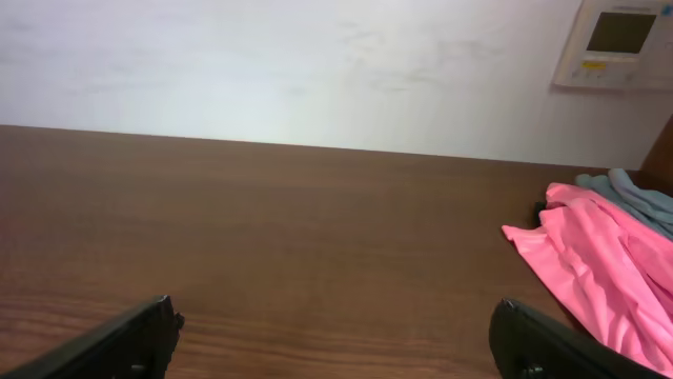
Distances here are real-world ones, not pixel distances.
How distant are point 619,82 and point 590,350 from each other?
26.11 inches

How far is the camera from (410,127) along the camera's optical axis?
1.981 ft

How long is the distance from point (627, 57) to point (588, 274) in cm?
39.9

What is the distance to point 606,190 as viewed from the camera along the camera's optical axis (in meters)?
0.459

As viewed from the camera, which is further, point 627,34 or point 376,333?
point 627,34

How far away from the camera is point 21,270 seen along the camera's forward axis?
327 millimetres

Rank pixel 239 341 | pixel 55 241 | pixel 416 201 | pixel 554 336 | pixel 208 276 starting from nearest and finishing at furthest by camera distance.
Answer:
1. pixel 554 336
2. pixel 239 341
3. pixel 208 276
4. pixel 55 241
5. pixel 416 201

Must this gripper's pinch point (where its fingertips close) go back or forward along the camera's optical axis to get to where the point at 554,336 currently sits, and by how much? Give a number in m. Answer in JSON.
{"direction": "back", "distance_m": 0.025}

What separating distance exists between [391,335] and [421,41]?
0.440 meters

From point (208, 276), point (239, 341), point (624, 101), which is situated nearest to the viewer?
point (239, 341)

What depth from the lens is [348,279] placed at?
34.1 centimetres

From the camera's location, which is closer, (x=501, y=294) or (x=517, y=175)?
(x=501, y=294)

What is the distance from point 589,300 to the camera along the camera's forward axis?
1.020 ft

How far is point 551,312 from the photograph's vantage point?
31.8 centimetres

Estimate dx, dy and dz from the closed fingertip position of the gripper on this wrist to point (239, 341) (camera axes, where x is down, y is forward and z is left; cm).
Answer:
(8.8, 17.8, 7.5)

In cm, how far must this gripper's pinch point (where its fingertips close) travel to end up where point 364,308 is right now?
23.0

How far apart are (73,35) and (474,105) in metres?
0.672

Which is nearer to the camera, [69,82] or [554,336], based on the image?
[554,336]

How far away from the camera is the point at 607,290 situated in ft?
1.016

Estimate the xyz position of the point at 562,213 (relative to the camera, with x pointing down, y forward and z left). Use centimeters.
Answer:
(3.1, 41.9, -28.3)

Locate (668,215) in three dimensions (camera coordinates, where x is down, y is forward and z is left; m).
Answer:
(0.031, 0.395, -0.391)

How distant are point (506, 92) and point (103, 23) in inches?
26.05

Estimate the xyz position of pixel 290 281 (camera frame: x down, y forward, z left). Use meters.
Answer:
(0.091, 0.334, 0.042)

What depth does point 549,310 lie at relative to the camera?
32.1 cm

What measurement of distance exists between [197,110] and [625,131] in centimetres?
75.0

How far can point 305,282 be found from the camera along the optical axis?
334mm

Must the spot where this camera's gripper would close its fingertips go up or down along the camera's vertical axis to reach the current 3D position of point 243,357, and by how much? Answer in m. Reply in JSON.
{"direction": "down", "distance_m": 0.095}
